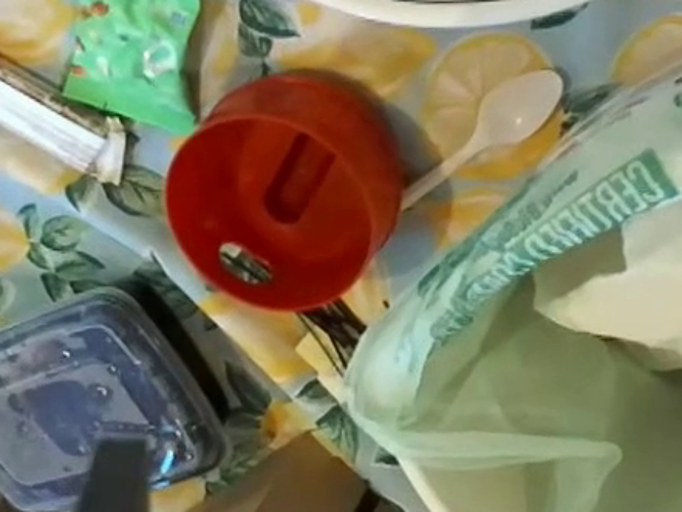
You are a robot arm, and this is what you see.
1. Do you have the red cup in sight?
Yes.
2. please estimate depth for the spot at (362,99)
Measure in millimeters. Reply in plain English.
Relative to the camera, the spot at (362,99) sits at a depth of 634 mm.
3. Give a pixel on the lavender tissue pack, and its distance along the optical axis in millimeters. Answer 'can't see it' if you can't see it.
can't see it
